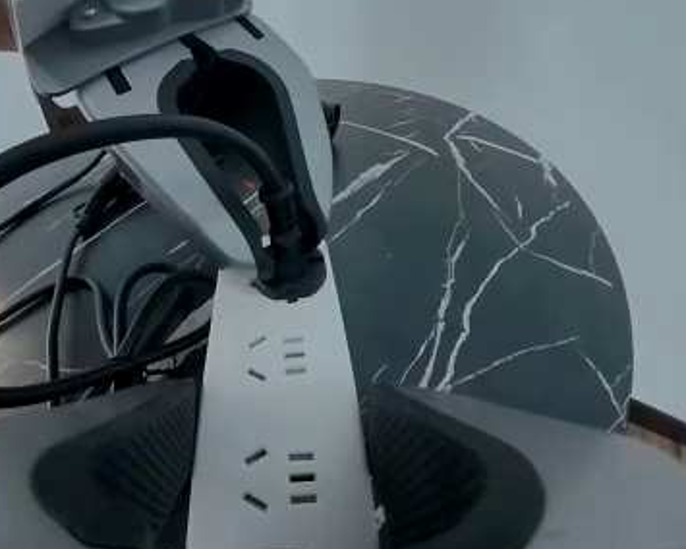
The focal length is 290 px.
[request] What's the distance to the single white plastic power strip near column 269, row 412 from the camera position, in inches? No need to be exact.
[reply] about 3 in
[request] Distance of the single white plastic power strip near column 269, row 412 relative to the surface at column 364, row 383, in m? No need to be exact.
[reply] about 0.06 m
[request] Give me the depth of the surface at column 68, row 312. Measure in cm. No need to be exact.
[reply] about 13 cm
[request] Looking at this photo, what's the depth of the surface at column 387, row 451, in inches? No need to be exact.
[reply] about 3 in
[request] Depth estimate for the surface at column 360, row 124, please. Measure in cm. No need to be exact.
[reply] about 33 cm
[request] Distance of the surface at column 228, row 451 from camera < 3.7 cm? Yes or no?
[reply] no
